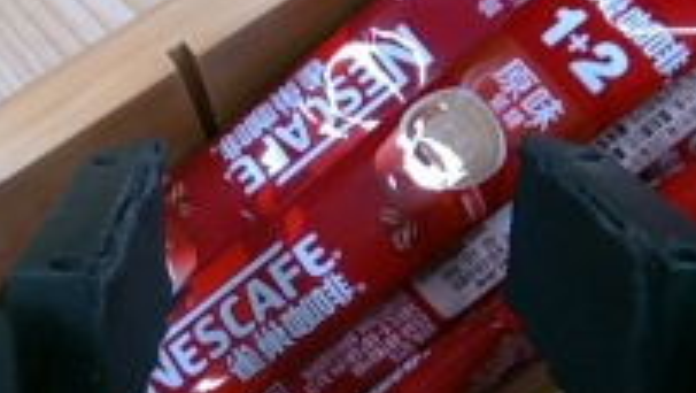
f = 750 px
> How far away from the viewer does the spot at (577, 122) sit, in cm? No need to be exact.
11
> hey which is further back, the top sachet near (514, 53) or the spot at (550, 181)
top sachet near (514, 53)
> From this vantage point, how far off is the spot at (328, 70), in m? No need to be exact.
0.13
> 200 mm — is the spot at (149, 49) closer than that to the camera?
yes
